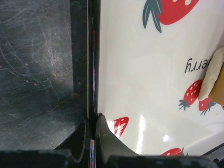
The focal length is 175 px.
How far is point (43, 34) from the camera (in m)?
0.109
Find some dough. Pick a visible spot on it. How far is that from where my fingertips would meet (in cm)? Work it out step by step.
Where the fingertips would meet: pixel (93, 119), depth ≈ 14.9 cm
Dough: pixel (213, 76), depth ≈ 20.5 cm
Forward = object depth − fingertip depth = 20.5 − 14.9 = 5.6 cm
Right of the fingertips ≈ 14.1 cm
Down from the fingertips ≈ -4.3 cm
Straight-line distance = √(forward² + right² + down²) = √(5.6² + 14.1² + (-4.3)²) = 15.8 cm
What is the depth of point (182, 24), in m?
0.160
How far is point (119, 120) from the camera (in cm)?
17.3
